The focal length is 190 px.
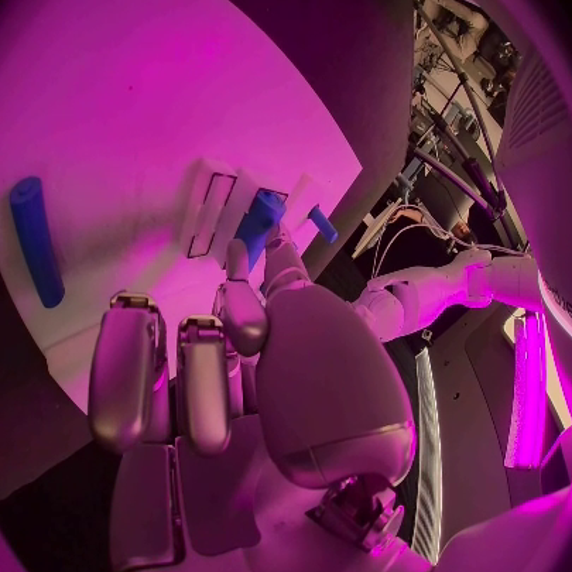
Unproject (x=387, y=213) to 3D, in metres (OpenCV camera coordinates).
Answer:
(0.815, -0.467, 1.370)

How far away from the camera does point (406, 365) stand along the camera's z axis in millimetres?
2003

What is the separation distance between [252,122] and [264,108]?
1.1cm

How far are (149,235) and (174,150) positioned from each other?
0.04 meters

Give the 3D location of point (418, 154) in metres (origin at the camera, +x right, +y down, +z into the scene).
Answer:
(0.436, -0.347, 0.486)

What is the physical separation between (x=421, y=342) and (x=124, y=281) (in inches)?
116.00

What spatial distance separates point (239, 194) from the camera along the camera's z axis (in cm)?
11.6

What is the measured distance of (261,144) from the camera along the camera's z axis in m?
0.12

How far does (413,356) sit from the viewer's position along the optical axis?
85.80 inches

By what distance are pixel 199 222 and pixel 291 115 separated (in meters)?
0.09

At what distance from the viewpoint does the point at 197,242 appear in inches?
4.67

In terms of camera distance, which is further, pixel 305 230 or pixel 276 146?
pixel 305 230

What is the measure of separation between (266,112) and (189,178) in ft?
0.19

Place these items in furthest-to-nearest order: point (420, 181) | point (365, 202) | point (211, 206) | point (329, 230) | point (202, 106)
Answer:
1. point (420, 181)
2. point (365, 202)
3. point (329, 230)
4. point (211, 206)
5. point (202, 106)

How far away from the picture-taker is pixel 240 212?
12.7cm

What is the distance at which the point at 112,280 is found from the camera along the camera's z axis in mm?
88

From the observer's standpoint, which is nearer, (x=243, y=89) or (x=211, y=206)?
(x=243, y=89)

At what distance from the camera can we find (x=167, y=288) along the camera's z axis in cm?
14.0

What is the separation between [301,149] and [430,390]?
2491 millimetres

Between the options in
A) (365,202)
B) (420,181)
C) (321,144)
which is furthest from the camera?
(420,181)

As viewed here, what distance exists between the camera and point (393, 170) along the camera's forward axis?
46.9 centimetres

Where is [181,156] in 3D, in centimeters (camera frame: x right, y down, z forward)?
(-5.3, -5.5, 8.1)

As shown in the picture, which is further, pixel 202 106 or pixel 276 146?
pixel 276 146
